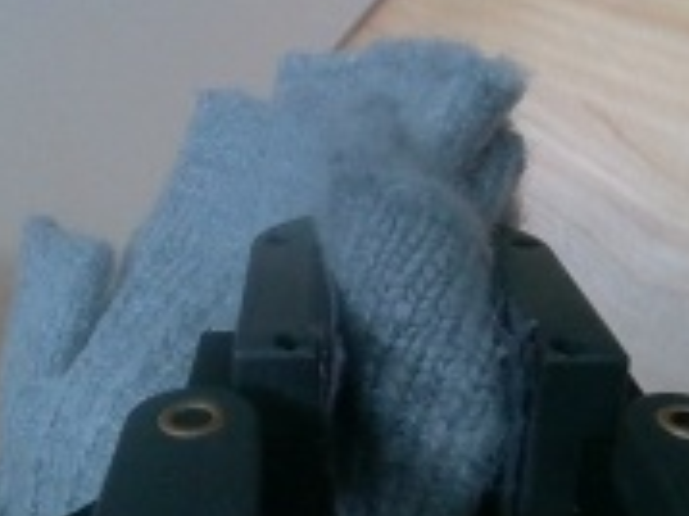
1. does the spot at column 340, row 348 sit further than 0.065 m away from the lens
Yes
2. Need to know if the spot at column 36, row 394 is further from the camera than the spot at column 656, row 9.
No
3. how far away is the spot at column 667, row 148 from the camera in this shot
About 0.266 m
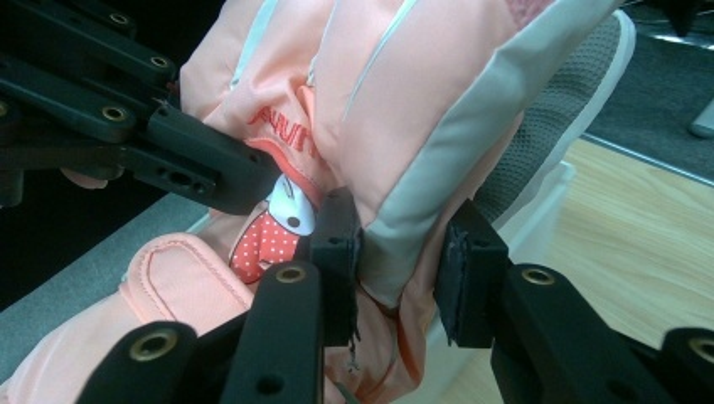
4. does the spot at column 61, row 288 sit further than 0.8 m away from the lens
Yes
5. Need to know if the spot at column 154, row 56 is further from the camera than the spot at column 167, row 278.
Yes
6. how far away is the spot at column 703, row 216 from the camera in this shot
About 0.357 m
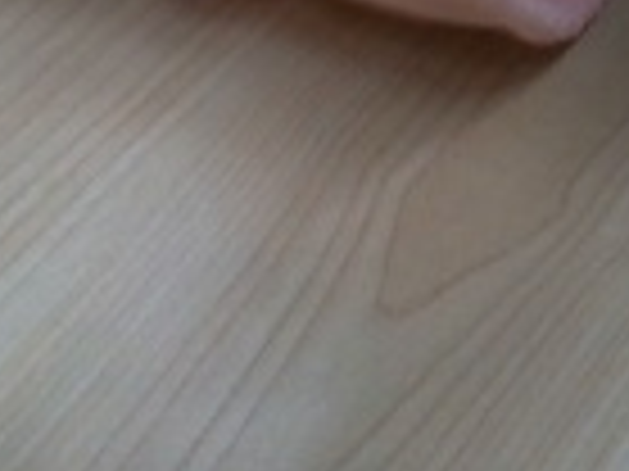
7. does the spot at column 88, row 314 sit further than 0.3 m away from the lens
No
8. Need to know if the spot at column 223, row 423 is further from the camera than the spot at column 174, row 147.
No
9. how far away is the spot at column 47, row 115 from the camera in this shot
About 0.174 m
